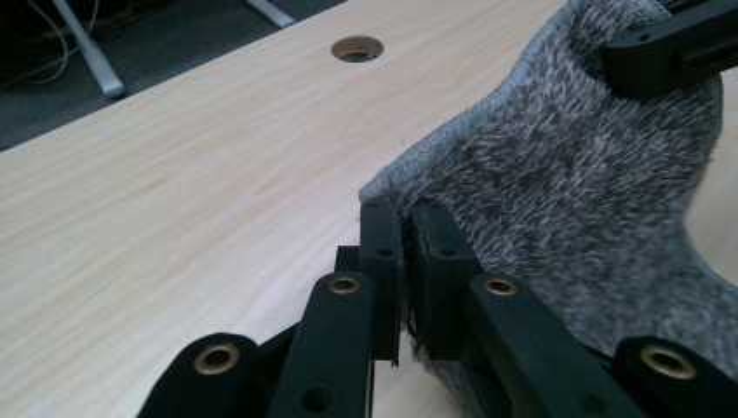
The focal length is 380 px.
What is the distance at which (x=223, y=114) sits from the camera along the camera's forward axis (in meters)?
0.303

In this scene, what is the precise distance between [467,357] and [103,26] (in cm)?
224.7

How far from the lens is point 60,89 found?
1.433 metres

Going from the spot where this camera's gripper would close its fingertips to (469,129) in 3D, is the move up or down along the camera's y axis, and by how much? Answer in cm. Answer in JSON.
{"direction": "up", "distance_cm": 2.8}

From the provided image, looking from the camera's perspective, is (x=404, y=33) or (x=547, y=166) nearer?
(x=547, y=166)

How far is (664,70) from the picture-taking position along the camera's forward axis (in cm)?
12.2

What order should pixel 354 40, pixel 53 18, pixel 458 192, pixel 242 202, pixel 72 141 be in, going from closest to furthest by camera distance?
pixel 458 192
pixel 242 202
pixel 72 141
pixel 354 40
pixel 53 18

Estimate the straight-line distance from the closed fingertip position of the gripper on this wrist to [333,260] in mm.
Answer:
109

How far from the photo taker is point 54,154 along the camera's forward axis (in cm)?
27.9

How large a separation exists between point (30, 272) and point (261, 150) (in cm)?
15.4

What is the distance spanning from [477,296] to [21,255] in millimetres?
275

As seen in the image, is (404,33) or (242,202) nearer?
(242,202)

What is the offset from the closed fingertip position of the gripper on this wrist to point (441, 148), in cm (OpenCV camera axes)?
(0.9, -2.2, -1.2)

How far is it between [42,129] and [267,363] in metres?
1.672

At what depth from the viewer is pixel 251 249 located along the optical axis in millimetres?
221

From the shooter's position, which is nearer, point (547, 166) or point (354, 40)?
point (547, 166)

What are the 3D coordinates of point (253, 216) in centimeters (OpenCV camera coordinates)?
(-7.1, 0.5, 23.6)

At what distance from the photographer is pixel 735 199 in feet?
0.778

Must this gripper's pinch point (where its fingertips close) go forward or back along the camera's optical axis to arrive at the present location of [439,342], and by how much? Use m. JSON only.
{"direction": "back", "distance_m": 0.034}

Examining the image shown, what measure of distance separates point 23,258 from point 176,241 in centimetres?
8.9

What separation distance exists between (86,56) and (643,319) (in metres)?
1.997

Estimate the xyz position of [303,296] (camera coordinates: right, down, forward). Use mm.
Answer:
(-34, 48, 202)

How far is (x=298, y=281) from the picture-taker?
208 millimetres

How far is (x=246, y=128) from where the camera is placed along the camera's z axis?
29.1 cm

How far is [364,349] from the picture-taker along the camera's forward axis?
0.056m

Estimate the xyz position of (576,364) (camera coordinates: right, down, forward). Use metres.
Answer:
(0.028, 0.021, 0.050)

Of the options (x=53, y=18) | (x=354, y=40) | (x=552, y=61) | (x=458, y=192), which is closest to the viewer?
(x=458, y=192)
